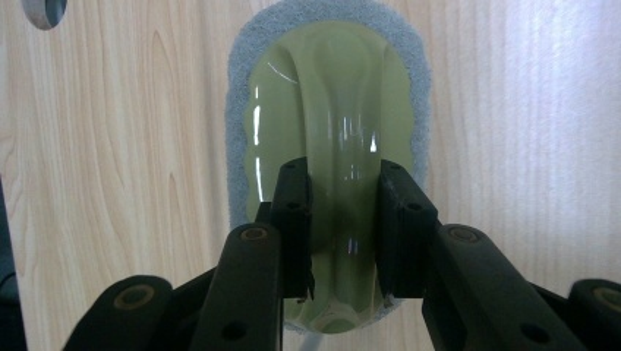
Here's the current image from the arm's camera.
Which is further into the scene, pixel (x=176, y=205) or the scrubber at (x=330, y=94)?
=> Pixel (x=176, y=205)
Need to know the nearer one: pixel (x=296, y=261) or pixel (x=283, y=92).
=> Pixel (x=296, y=261)
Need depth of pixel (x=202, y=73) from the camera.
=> 208 mm
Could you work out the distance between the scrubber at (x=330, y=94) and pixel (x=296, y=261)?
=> 48 mm
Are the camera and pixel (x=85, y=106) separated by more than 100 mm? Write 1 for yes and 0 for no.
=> 1
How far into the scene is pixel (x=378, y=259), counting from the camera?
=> 94 mm
